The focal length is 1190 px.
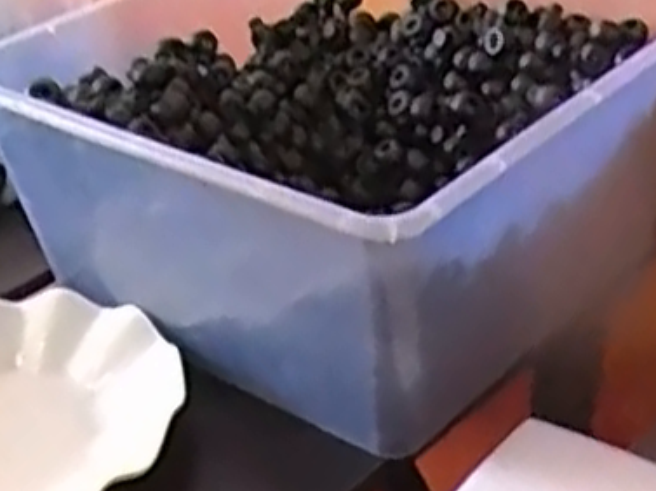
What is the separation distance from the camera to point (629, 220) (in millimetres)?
643

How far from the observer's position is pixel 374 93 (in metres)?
0.699

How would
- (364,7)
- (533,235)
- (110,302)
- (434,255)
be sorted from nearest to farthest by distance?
1. (434,255)
2. (533,235)
3. (110,302)
4. (364,7)

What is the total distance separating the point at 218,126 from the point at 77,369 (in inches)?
5.89

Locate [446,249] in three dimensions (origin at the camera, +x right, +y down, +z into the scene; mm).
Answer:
(49, 2, 494)

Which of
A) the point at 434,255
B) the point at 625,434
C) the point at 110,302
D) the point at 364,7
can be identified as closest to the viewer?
the point at 434,255

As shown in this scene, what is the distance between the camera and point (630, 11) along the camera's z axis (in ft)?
2.165

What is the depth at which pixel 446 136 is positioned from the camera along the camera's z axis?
660 millimetres

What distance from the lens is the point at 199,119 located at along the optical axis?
64.5 centimetres

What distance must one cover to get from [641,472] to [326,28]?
1.234ft

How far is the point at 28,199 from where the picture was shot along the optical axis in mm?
658

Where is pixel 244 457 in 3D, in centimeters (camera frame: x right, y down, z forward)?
(-4.2, 10.7, 60.1)

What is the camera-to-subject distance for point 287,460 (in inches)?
24.53

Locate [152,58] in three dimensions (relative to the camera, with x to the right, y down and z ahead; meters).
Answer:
(-0.100, -0.107, 0.691)

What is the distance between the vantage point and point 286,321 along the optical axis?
1.840ft

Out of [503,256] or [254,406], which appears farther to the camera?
[254,406]

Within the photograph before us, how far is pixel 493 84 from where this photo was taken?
2.189 feet

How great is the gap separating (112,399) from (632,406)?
30.4 centimetres

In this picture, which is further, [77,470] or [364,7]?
[364,7]

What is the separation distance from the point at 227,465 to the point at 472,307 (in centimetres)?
15.4

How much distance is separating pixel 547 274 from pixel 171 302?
19.4 centimetres

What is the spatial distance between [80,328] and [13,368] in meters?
0.042

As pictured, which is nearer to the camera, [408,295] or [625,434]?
[408,295]
